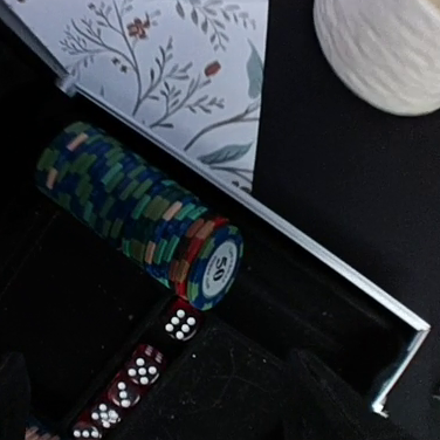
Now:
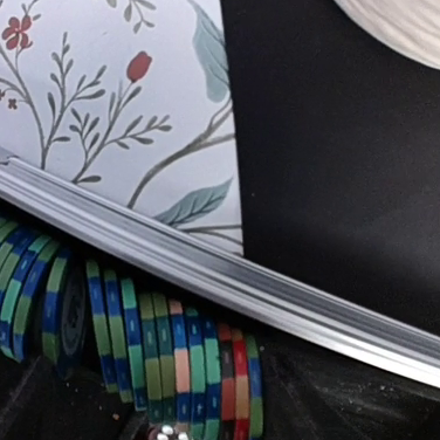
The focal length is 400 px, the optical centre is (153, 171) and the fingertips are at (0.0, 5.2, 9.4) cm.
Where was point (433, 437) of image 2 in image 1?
[362, 345]
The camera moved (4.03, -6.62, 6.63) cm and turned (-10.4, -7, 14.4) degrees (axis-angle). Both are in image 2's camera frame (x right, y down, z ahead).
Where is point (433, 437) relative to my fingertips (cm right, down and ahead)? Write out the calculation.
In image 1: (362, 345)
Lens distortion: too large to triangulate
Estimated depth ≈ 9.4 cm
Right of the camera ≈ 9.8 cm
Down from the camera ≈ 9.3 cm
Offset = (right, down, depth) - fingertips = (9.8, 9.3, 9.4) - (0.0, 5.2, 9.4) = (9.8, 4.1, 0.0) cm
Between the fingers? no
